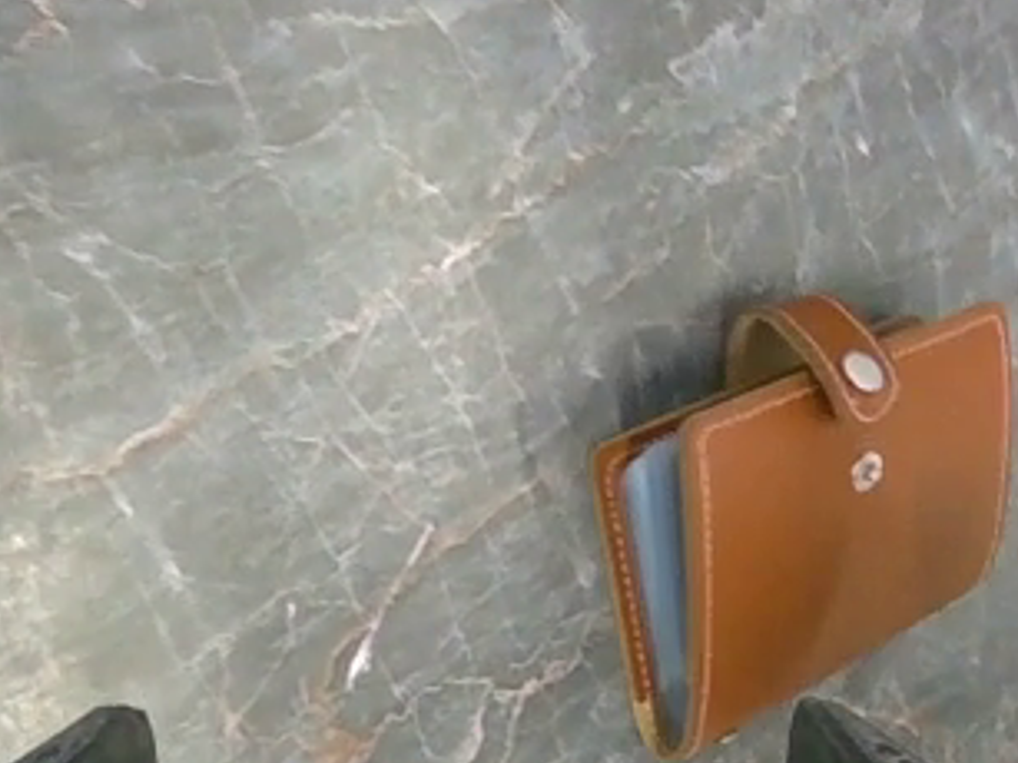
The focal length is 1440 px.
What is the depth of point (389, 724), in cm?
27.4
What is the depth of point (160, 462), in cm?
23.8
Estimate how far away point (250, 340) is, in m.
0.243
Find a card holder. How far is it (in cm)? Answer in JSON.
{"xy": [827, 512], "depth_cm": 29.2}
